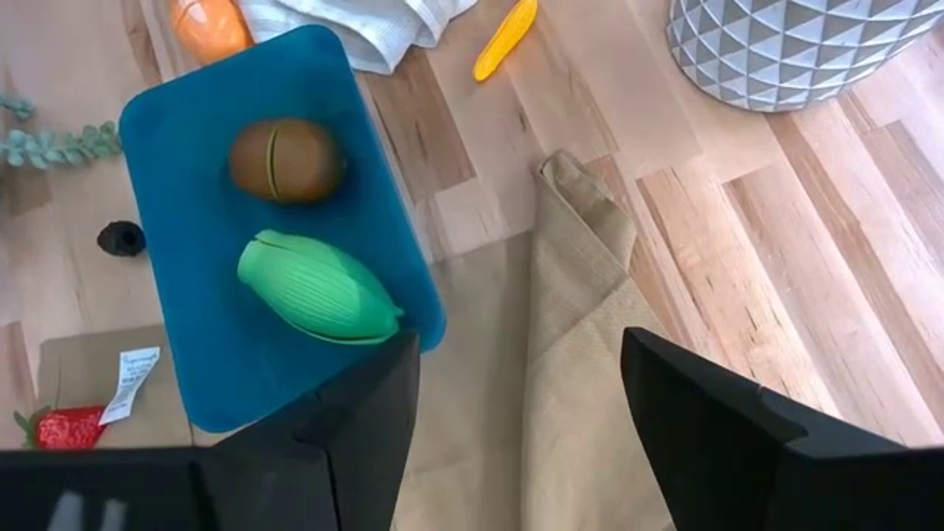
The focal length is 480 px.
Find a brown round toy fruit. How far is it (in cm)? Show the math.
Pixel: (286, 161)
Edges: (229, 160), (342, 160)
Span in pixels = 342 - 229 = 113 px
Real span ~ 6.1 cm
Distance = focal length * real span / span in pixels = 480 * 6.1 / 113 = 25.9 cm
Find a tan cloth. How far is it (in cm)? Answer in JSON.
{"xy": [528, 462], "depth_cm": 25.3}
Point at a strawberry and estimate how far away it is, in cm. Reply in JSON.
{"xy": [61, 428], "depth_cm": 26.5}
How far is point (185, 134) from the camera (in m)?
0.277
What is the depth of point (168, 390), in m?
0.284
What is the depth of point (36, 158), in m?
0.305
